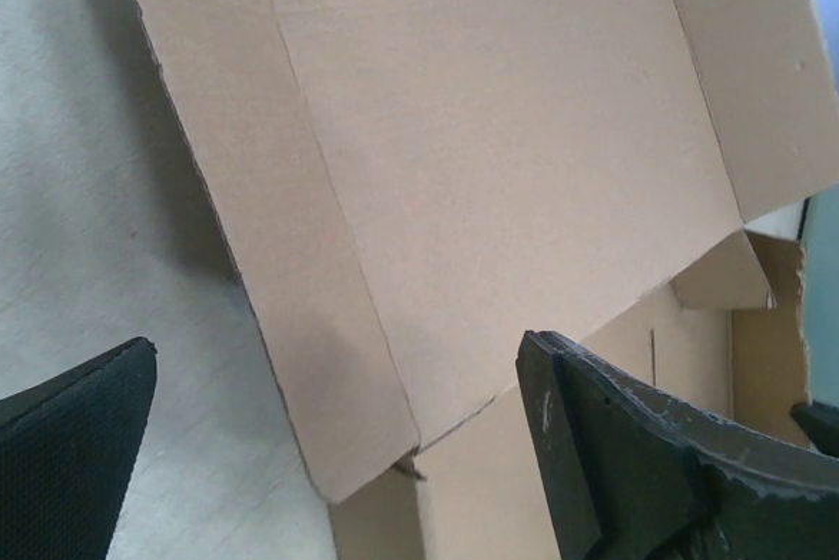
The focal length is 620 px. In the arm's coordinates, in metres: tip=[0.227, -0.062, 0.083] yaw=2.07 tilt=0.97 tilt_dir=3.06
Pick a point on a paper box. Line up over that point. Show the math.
Paper box: at (501, 92)
Spot straight below the gripper: (306, 329)
Gap right in the image ~ 0.113 m
Gap up in the image ~ 0.077 m
Image right, in the arm's axes = (cos(yaw), sin(yaw)) = (cos(2.07), sin(2.07)) = (-0.479, 0.878)
Image up, in the arm's axes = (-sin(yaw), cos(yaw)) = (-0.878, -0.479)
Move = gap right * image right + gap up * image up = 0.113 * (-0.479, 0.878) + 0.077 * (-0.878, -0.479) = (-0.122, 0.062) m
Goal = tip + move = (0.227, -0.062) + (-0.122, 0.062) = (0.105, 0.000) m
Distance to move = sqrt((-0.122)**2 + 0.062**2) = 0.137 m
Already lined up (within 0.02 m)? 0.137 >= 0.02, so no
